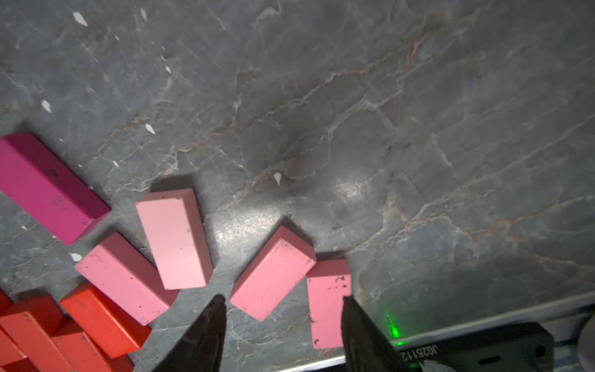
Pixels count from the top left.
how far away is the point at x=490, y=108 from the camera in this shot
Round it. 11 cm
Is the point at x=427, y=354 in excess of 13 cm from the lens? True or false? True
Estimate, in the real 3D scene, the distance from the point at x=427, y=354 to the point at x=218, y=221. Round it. 19 cm
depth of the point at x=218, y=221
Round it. 14 cm
